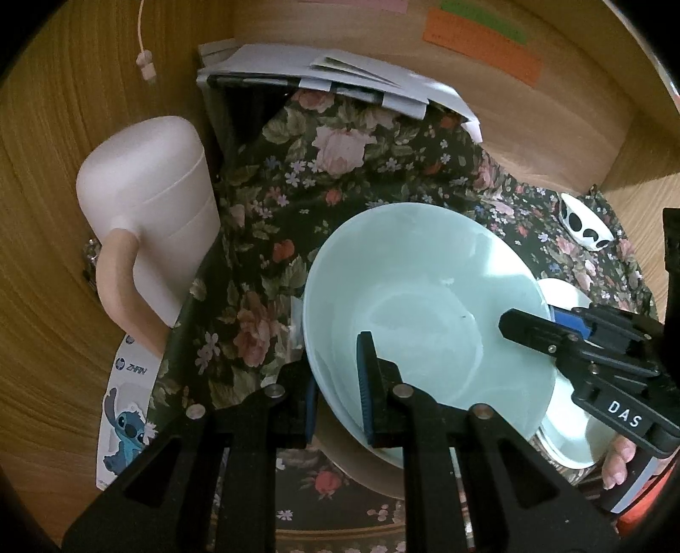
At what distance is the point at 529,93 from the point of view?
259mm

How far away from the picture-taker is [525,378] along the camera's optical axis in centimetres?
11.2

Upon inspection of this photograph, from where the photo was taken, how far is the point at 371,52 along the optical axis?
25.4cm

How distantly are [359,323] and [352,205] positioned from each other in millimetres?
161

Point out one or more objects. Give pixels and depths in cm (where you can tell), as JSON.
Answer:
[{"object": "pale green bowl", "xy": [425, 297], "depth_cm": 15.6}, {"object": "pink lidded mug", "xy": [149, 225], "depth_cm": 9.6}, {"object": "beige plate", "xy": [366, 468]}]

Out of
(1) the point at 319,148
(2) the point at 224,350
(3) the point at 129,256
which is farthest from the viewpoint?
(1) the point at 319,148

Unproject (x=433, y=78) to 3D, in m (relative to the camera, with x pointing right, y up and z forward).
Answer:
(0.133, 0.277, 0.278)

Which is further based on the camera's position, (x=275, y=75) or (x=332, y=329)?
(x=275, y=75)

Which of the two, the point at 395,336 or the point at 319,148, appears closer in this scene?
the point at 395,336

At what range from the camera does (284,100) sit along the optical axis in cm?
19.4

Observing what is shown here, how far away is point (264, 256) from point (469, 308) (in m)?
0.17

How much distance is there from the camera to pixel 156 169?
8.7 centimetres

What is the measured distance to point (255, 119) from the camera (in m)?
0.23

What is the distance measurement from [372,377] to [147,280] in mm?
128

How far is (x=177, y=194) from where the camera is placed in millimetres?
103

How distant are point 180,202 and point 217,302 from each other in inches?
2.53

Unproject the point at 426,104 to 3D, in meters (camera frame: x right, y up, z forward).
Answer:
(0.073, 0.144, 0.180)

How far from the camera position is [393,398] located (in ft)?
0.24
